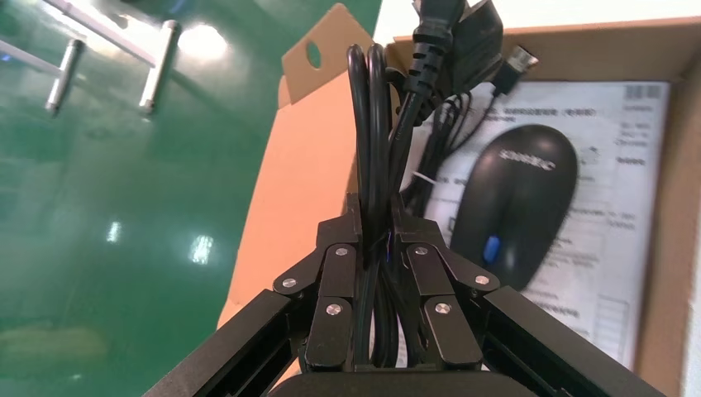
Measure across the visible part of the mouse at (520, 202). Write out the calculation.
Real size ≈ 6.0 cm
Edge pixels: (469, 179), (562, 221)
Apparent size = √((562 - 469)² + (221 - 179)²) = 102 px
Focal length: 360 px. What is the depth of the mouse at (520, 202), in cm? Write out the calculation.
Depth = focal length · real size / apparent size = 360 · 6.0 / 102 = 21.2 cm
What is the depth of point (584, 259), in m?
0.210
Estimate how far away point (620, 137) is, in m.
0.218
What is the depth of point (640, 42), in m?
0.196
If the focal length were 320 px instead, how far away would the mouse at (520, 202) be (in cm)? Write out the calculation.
Depth = focal length · real size / apparent size = 320 · 6.0 / 102 = 18.8 cm
